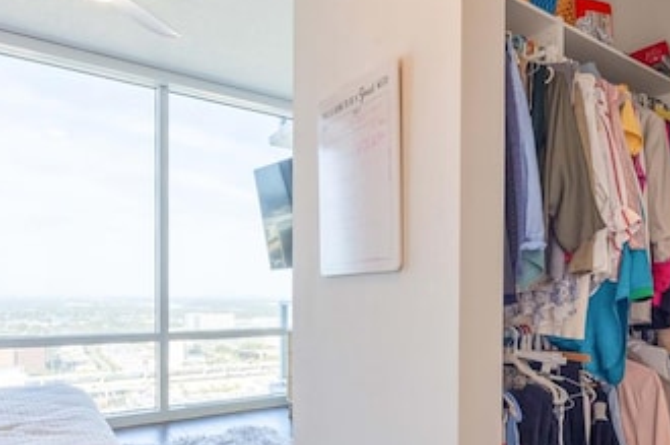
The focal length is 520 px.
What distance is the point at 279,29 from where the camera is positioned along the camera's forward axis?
3.91m

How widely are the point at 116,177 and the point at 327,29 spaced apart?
3.41m

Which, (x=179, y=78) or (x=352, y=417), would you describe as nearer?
(x=352, y=417)

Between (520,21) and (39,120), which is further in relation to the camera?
(39,120)

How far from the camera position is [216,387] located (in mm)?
4661

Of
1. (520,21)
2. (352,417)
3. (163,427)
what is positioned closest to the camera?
(352,417)

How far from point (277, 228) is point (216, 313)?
0.99 metres

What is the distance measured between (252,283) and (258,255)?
269mm

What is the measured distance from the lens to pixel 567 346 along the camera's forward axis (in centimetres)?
157

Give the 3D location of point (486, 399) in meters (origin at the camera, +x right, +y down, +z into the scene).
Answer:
(0.31, 0.37, 1.01)

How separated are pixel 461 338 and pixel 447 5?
0.67 m

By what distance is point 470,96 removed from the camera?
3.50 ft

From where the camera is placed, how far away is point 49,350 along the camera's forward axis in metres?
4.19

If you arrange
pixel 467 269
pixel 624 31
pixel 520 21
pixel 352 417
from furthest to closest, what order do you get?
pixel 624 31
pixel 520 21
pixel 352 417
pixel 467 269

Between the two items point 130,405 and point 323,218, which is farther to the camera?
point 130,405

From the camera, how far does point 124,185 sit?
15.1ft

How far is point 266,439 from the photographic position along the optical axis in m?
3.56

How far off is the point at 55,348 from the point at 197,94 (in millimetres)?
2315

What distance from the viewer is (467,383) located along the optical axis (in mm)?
982

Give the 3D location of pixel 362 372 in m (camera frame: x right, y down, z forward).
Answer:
(0.07, 0.38, 1.29)

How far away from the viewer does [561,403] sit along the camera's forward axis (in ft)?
4.53

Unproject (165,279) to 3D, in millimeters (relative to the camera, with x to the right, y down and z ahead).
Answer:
(-1347, 511, 4617)

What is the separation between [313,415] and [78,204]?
11.5 feet
